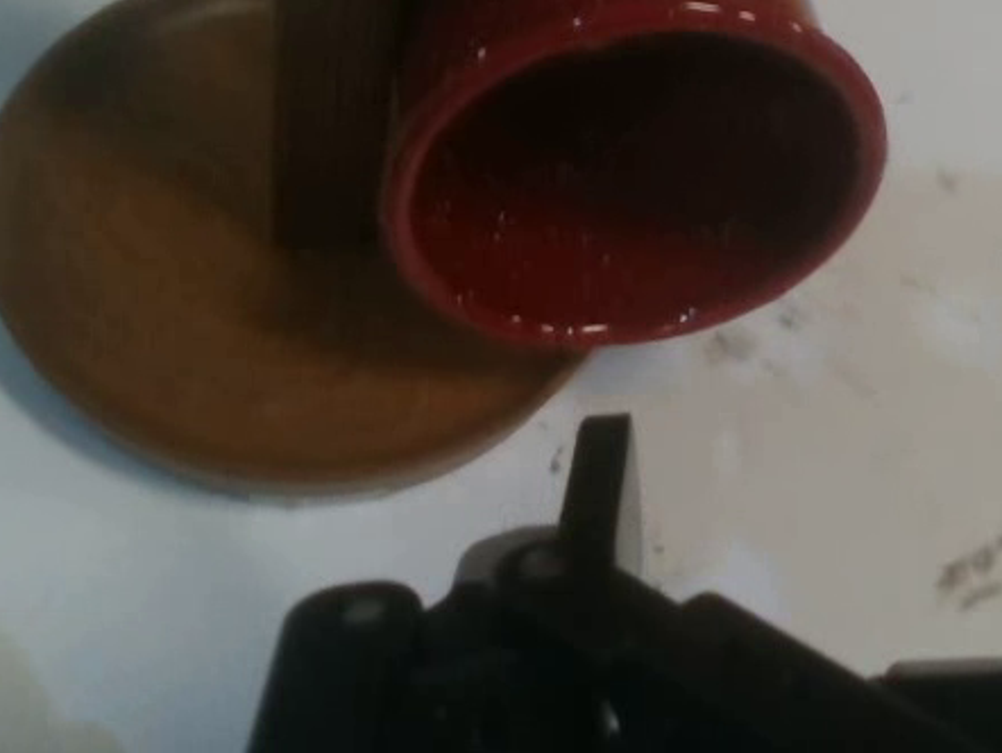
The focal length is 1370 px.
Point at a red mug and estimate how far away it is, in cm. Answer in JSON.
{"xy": [640, 144], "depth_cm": 33.3}
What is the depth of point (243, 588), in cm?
29.3
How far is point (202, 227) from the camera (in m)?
0.325
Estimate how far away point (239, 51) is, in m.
0.355
